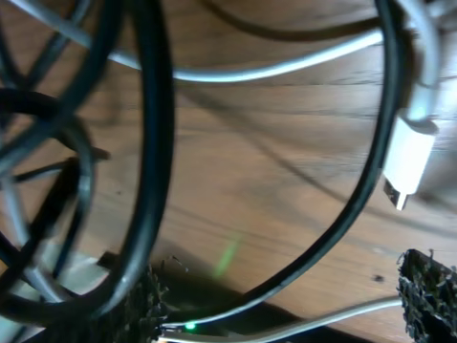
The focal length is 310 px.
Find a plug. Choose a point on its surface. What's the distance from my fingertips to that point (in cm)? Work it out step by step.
Where the fingertips would meet: pixel (270, 284), depth ≈ 9.5 cm
Plug: pixel (414, 133), depth ≈ 7.8 cm
Forward = object depth − fingertip depth = 7.8 − 9.5 = -1.7 cm
Right of the fingertips ≈ 3.7 cm
Down from the fingertips ≈ -4.4 cm
Straight-line distance = √(forward² + right² + down²) = √((-1.7)² + 3.7² + (-4.4)²) = 6.0 cm
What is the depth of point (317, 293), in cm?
20.2
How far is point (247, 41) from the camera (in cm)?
8.6
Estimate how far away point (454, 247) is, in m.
0.111
